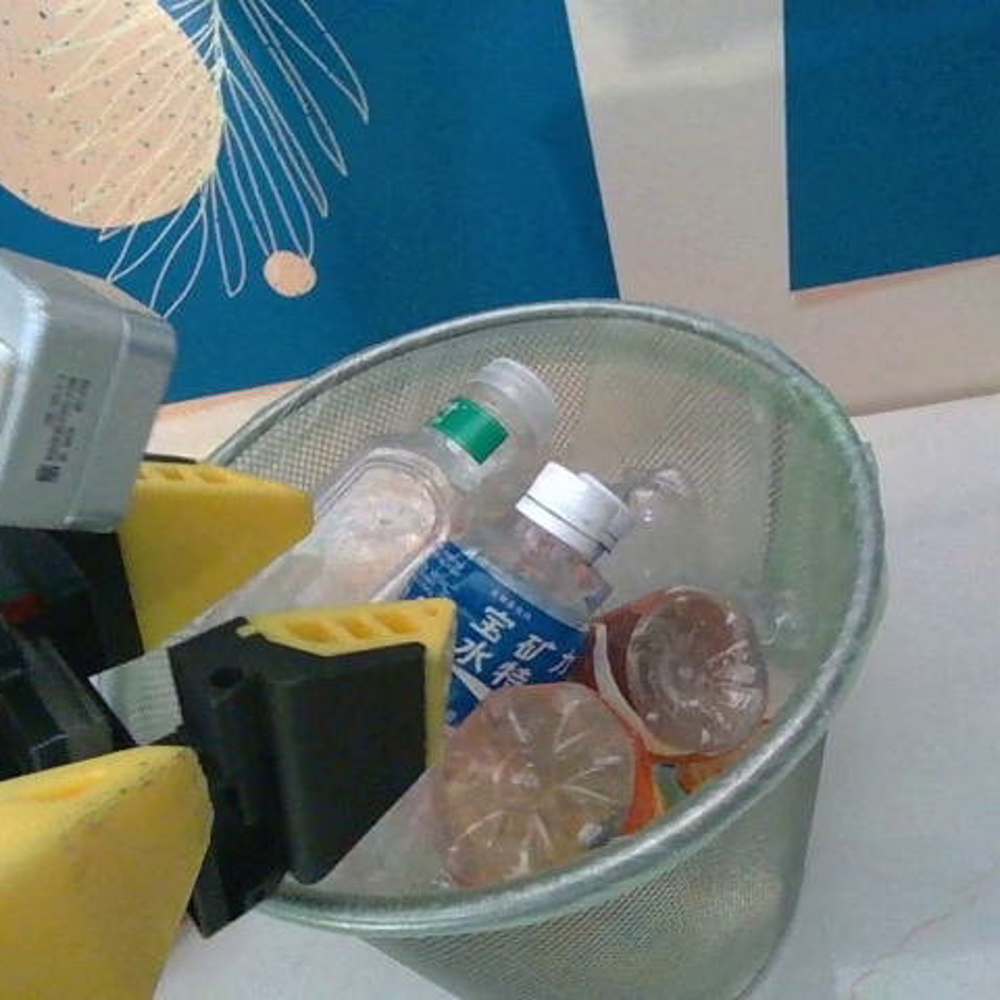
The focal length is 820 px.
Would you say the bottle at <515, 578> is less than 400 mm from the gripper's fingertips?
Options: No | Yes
Yes
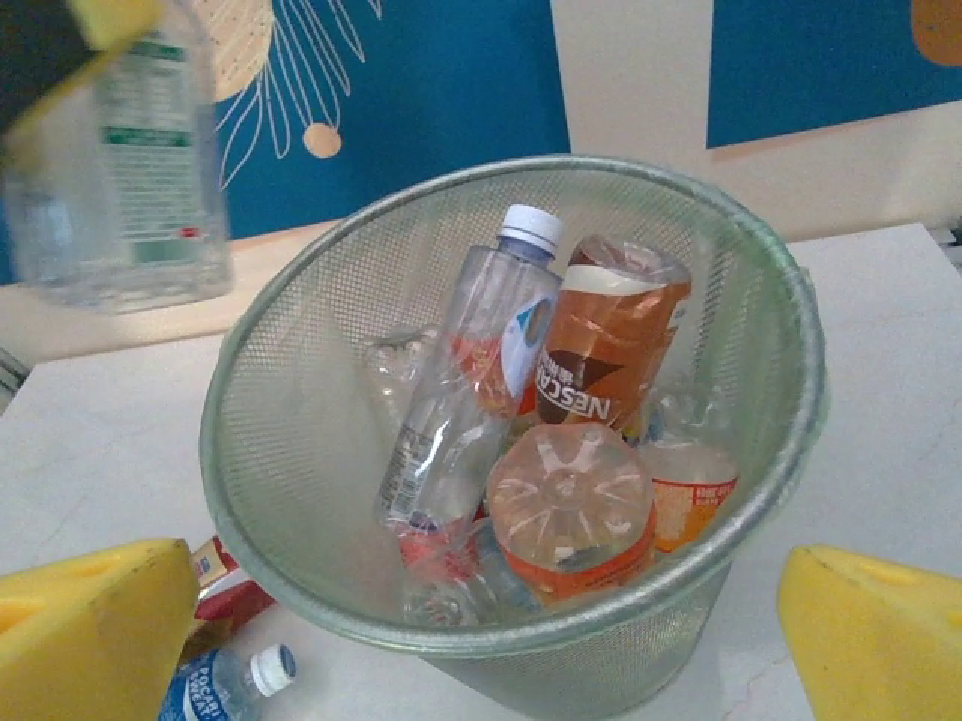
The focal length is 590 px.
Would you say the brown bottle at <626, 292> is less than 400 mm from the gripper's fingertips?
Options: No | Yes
Yes
